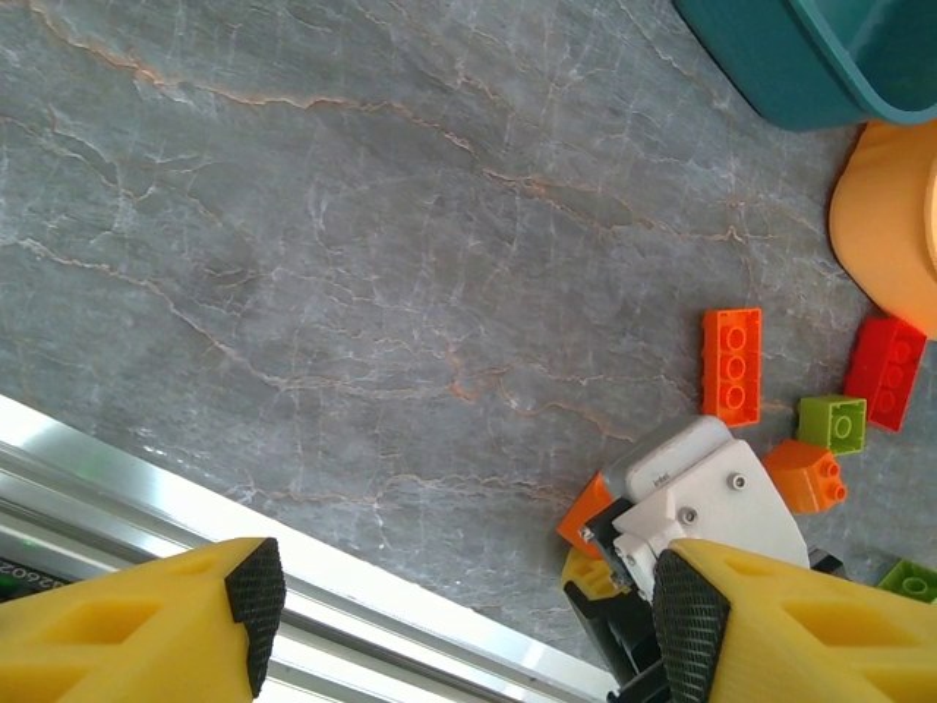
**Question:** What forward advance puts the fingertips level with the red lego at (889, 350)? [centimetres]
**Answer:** About 24.2 centimetres, forward only.

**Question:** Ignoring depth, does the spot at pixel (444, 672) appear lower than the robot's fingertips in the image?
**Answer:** Yes.

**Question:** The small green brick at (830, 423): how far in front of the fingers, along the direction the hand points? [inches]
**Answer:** 8.3 inches along the approach axis.

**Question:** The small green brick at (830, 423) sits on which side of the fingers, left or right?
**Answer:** Right, that's it.

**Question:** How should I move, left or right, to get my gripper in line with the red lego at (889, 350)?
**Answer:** My answer: right.

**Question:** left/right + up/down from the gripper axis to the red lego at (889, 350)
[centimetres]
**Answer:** Go 25.1 centimetres to the right and 7.5 centimetres down.

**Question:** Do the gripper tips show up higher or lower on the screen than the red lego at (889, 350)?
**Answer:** The gripper tips are lower in the photo.

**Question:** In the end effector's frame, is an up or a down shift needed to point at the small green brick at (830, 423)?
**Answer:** Shift down.

